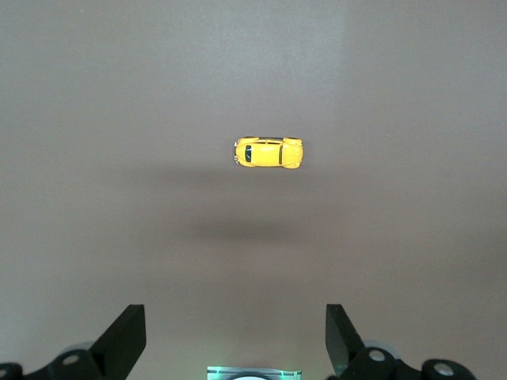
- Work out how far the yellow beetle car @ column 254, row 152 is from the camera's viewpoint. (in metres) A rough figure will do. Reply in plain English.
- In camera coordinates, the yellow beetle car @ column 254, row 152 has a depth of 0.47 metres.
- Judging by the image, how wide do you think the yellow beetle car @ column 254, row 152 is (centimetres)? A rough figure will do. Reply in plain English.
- Width-wise, the yellow beetle car @ column 254, row 152 comes in at 5 centimetres.
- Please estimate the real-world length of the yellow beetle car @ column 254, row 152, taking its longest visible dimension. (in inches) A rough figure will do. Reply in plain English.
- The longest visible dimension of the yellow beetle car @ column 254, row 152 is 4 inches.
